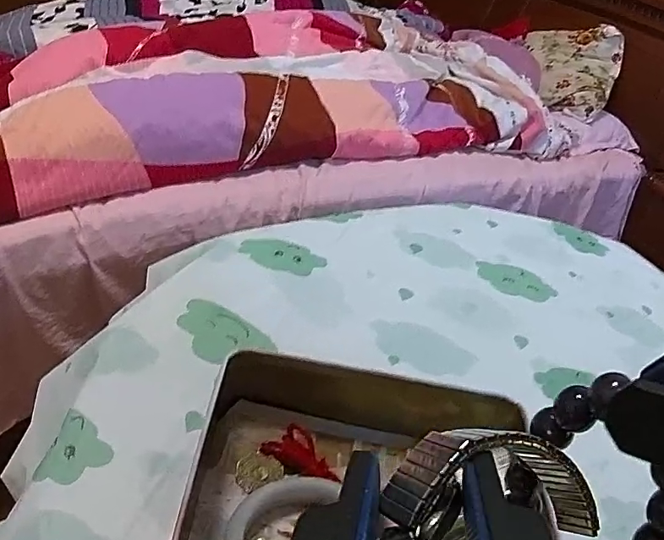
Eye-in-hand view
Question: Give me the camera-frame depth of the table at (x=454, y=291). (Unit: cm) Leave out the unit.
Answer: 38.7

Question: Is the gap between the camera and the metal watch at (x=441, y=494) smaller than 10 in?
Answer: Yes

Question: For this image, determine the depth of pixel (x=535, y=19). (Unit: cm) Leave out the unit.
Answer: 173.0

